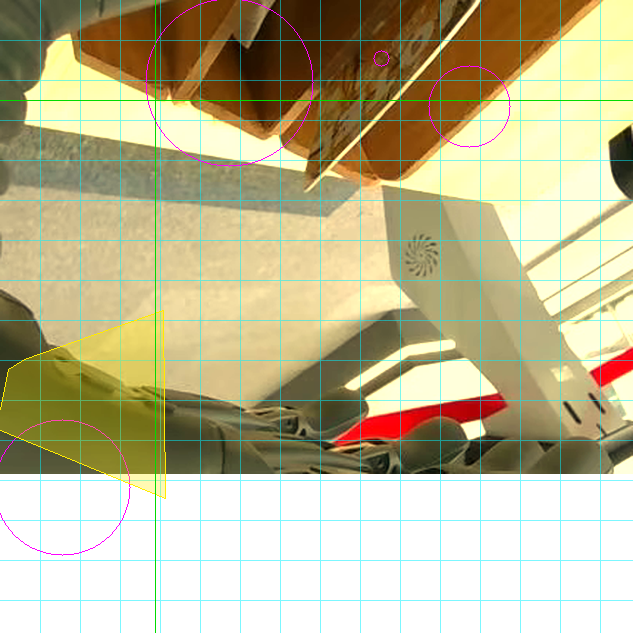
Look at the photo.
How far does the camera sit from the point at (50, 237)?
~1729 mm
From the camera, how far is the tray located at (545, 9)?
~134 mm
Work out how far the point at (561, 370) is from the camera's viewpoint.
~1153 mm
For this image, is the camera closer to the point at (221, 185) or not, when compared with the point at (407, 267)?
no
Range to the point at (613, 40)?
~399 mm
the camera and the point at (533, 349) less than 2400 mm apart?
yes
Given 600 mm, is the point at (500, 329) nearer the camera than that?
no
